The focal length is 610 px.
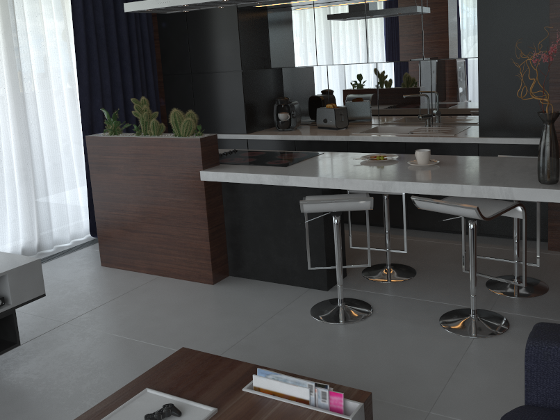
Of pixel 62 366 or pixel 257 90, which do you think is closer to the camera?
pixel 62 366

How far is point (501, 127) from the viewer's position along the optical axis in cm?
430

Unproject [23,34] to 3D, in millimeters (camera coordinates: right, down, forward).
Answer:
(-1962, -1344, 4658)

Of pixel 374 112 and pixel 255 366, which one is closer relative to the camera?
pixel 255 366

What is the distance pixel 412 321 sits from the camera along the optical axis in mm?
3313

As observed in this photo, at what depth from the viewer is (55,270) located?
457cm

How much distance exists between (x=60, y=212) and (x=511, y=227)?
3.55 meters

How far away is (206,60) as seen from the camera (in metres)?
5.51

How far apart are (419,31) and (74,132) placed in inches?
118

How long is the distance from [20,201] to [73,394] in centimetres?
242

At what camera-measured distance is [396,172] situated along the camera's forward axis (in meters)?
3.37

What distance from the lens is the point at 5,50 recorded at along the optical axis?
4.59 metres

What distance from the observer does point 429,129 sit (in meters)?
4.93

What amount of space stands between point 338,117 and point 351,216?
88cm

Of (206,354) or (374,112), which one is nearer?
(206,354)

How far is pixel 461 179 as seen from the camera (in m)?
3.09

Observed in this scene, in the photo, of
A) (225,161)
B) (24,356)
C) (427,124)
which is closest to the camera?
(24,356)

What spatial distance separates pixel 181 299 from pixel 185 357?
150 centimetres

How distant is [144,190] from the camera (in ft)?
13.7

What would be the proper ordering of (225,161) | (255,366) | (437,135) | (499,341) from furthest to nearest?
1. (437,135)
2. (225,161)
3. (499,341)
4. (255,366)

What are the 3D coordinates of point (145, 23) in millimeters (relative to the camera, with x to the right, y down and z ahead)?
(-1253, -1729, 5624)

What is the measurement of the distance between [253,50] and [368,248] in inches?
102

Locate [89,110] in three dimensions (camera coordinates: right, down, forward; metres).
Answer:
(-1.61, -0.84, 5.18)
